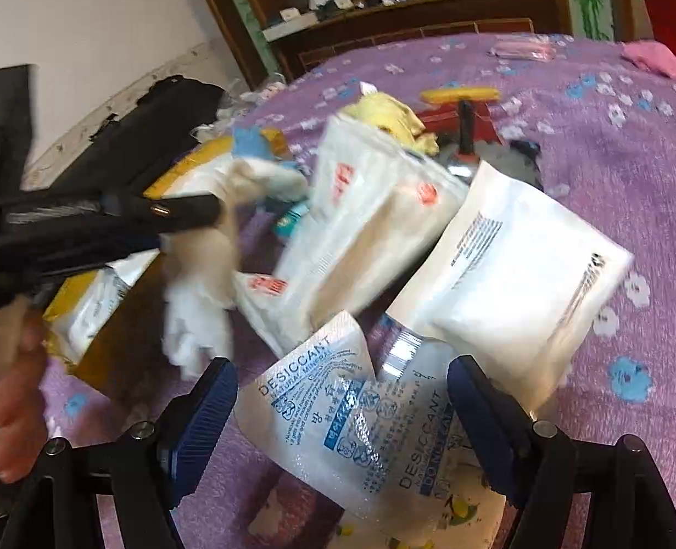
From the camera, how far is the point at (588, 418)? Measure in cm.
Looks like 10.2 cm.

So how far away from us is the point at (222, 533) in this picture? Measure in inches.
Roughly 5.4 in from the viewpoint.

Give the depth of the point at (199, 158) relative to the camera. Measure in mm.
386 mm, roughly.

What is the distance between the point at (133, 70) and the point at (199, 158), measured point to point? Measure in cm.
Somewhere around 143.1 cm.

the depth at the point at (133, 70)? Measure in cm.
About 120.1 cm.

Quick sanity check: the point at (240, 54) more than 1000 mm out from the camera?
Yes

